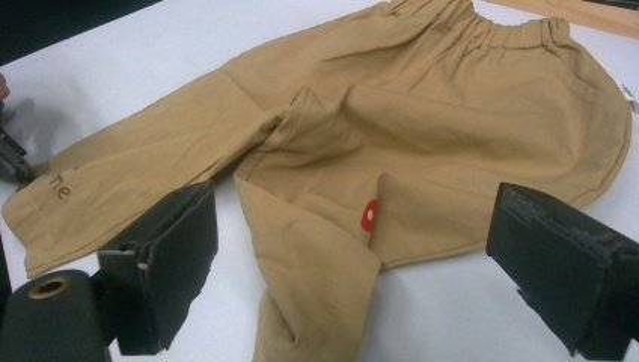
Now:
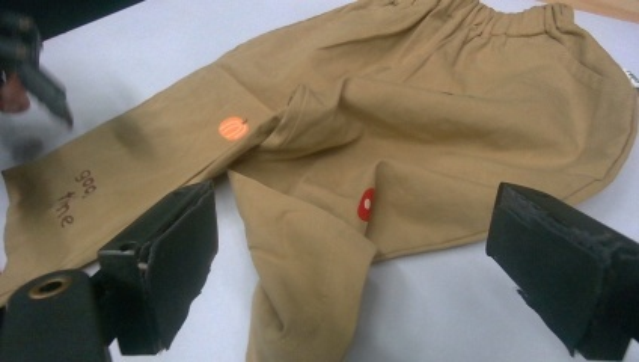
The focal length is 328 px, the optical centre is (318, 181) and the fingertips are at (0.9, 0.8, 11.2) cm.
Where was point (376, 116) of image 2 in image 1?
[377, 124]
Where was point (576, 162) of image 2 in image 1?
[572, 171]
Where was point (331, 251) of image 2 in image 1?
[335, 261]
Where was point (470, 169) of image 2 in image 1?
[470, 180]
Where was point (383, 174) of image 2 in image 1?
[385, 185]
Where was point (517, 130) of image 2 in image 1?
[515, 140]
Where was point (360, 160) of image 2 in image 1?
[363, 171]
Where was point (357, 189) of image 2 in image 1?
[361, 200]
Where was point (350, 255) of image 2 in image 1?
[356, 267]
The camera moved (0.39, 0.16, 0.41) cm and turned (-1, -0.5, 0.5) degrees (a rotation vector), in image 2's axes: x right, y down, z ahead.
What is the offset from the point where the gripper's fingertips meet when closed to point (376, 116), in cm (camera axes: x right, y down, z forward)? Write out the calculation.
Same point in image 1: (377, 124)
Lens distortion: small
Without the rotation = (377, 124) rotated by (1, 0.5, -0.5) degrees = (380, 117)
Shift in x = 380 - 376 = 4 px, too small to triangulate
Depth ≈ 22.5 cm
Right of the camera = (x - centre x) · depth / focal length = (376 - 318) · 22.5 / 328 = 4.0 cm
Down from the camera = (y - centre y) · depth / focal length = (116 - 181) · 22.5 / 328 = -4.5 cm
From the fingertips = (right, down, depth) - fingertips = (4.0, -4.5, 22.5) - (0.9, 0.8, 11.2) = (3.1, -5.3, 11.3) cm
Between the fingers? no
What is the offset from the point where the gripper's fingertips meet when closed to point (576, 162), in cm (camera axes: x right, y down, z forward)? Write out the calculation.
Same point in image 1: (572, 171)
Lens distortion: small
Without the rotation = (572, 171) rotated by (1, 0.5, -0.5) degrees = (577, 163)
Shift in x = 577 - 576 = 1 px, too small to triangulate
Depth ≈ 19.9 cm
Right of the camera ≈ 15.8 cm
Down from the camera ≈ -1.2 cm
From the fingertips = (right, down, depth) - fingertips = (15.8, -1.2, 19.9) - (0.9, 0.8, 11.2) = (14.9, -2.0, 8.7) cm
Between the fingers? no
